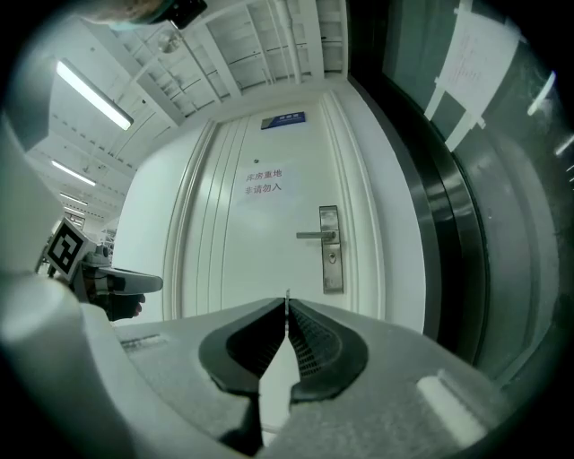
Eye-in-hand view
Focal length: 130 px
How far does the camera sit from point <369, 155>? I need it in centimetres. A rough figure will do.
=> Estimated at 50 centimetres.
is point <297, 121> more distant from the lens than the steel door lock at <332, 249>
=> Yes
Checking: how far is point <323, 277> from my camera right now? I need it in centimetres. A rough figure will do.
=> Point <323, 277> sits about 45 centimetres away.
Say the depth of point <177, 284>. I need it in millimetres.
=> That's 567 millimetres.
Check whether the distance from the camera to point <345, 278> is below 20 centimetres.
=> No
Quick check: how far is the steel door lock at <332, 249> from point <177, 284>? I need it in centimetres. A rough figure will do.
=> My estimate is 78 centimetres.
